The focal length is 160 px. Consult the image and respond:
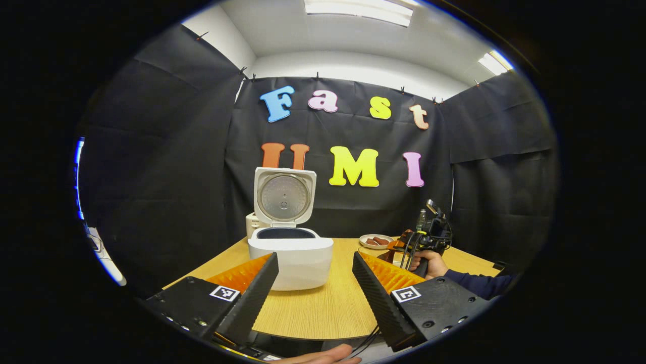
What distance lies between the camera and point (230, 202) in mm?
919

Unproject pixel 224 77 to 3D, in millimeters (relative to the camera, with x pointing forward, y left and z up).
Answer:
(706, 671, 831)

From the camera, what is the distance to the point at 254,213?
731 mm

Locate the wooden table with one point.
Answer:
(323, 313)

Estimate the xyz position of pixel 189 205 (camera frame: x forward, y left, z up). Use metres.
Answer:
(0.632, 0.708, -0.128)

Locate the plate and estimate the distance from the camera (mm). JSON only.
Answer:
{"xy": [376, 241], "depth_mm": 819}

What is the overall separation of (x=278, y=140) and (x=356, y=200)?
0.685 m

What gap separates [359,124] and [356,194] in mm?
576

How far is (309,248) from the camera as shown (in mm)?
344

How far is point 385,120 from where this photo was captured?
3.552 ft

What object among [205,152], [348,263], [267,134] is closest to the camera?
[348,263]

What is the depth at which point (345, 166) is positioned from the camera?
105.2 centimetres

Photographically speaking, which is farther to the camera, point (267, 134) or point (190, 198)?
point (267, 134)

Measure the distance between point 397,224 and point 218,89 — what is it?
64.19 inches

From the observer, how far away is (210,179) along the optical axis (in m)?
0.791

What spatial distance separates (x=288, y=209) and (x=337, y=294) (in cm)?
38.0

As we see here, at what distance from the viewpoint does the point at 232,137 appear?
919 millimetres

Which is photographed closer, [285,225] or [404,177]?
[285,225]

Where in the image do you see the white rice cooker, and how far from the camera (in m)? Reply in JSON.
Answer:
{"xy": [292, 258], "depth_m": 0.328}

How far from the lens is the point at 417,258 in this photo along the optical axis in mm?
297
